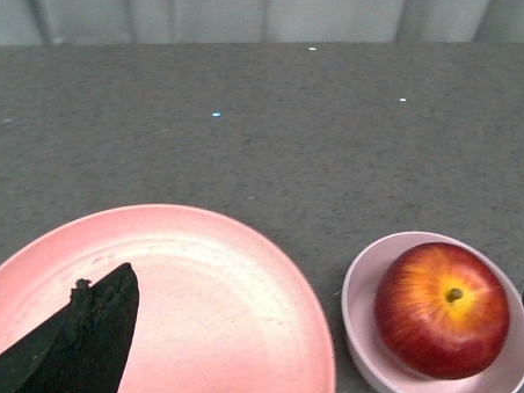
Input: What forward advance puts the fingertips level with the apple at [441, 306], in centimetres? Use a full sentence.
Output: Measured along the approach axis, the fingertips are short of the apple at [441, 306] by 11.7 centimetres.
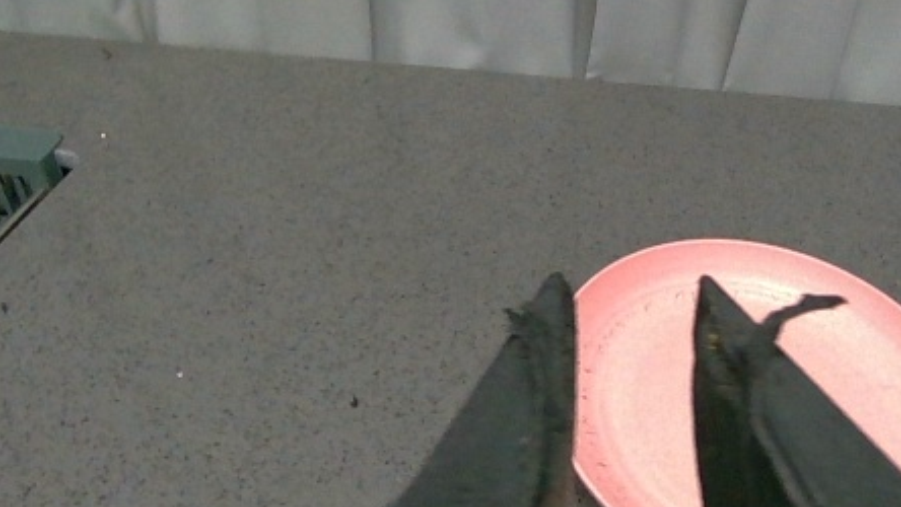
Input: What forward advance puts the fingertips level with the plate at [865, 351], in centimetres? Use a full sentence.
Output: Measured along the approach axis, the fingertips are short of the plate at [865, 351] by 26.9 centimetres.
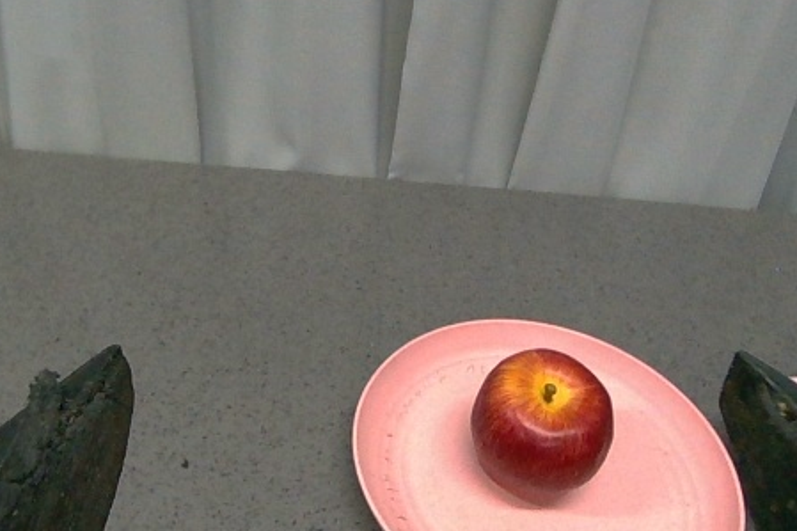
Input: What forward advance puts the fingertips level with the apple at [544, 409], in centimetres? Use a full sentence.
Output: Measured along the approach axis, the fingertips are short of the apple at [544, 409] by 21.1 centimetres.
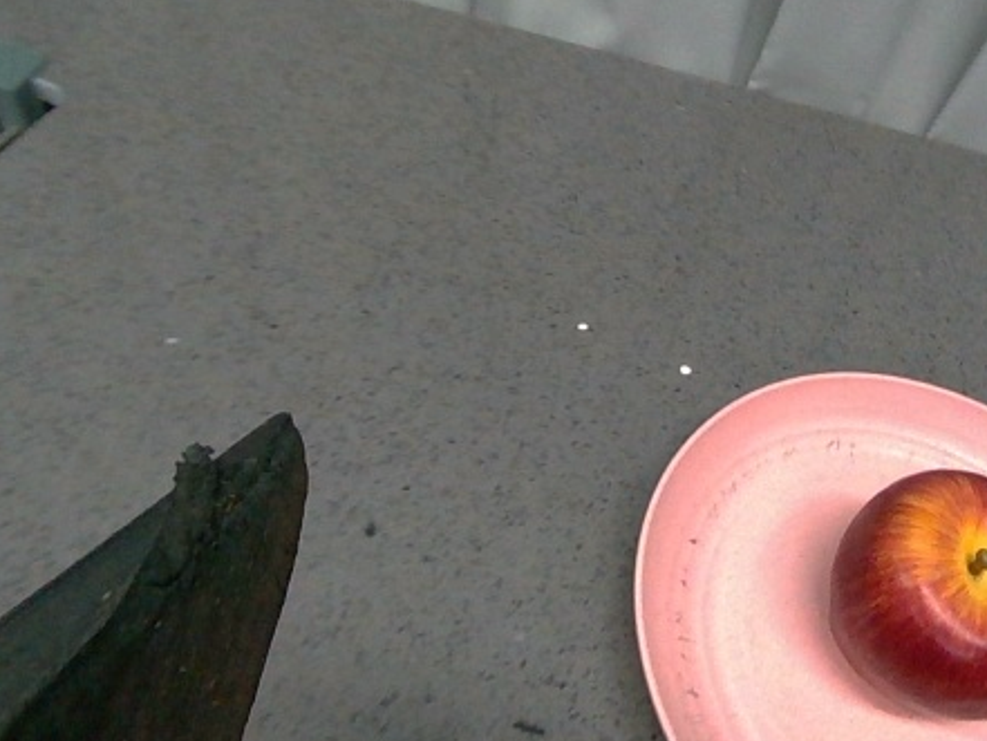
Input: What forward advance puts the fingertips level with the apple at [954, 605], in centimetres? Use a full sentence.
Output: Measured along the approach axis, the fingertips are short of the apple at [954, 605] by 11.4 centimetres.
